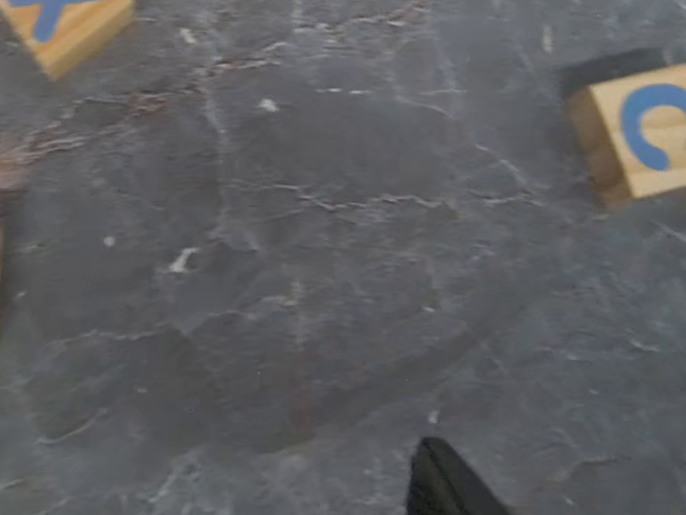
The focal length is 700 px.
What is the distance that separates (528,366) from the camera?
0.679 feet

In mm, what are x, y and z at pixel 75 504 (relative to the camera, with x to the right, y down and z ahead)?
(-65, 55, 174)

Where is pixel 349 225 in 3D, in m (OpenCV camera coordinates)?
(0.001, -0.009, 0.199)

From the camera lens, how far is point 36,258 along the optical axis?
17.6 cm

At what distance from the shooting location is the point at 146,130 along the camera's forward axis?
7.34 inches

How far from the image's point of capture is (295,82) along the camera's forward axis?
0.199 metres

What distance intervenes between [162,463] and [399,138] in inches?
4.01

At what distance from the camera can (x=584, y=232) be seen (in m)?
0.215

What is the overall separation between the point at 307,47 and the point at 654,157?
0.310ft

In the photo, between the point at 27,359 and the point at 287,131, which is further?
the point at 287,131

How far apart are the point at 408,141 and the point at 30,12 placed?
11.0 cm

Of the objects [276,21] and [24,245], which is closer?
[24,245]

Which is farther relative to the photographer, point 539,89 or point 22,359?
point 539,89

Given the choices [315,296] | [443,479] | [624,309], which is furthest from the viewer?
[624,309]

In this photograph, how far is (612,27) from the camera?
8.87 inches

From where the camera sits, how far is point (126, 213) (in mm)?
183

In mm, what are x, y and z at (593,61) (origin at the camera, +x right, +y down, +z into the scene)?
(72, -56, 223)

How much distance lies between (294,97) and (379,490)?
0.096 meters

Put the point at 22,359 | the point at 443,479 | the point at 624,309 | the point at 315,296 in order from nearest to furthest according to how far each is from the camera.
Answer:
1. the point at 443,479
2. the point at 22,359
3. the point at 315,296
4. the point at 624,309

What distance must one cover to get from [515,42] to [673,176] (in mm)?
52

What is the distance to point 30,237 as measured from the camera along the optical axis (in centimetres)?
17.6

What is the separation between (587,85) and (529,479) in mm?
102

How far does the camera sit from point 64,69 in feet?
0.577
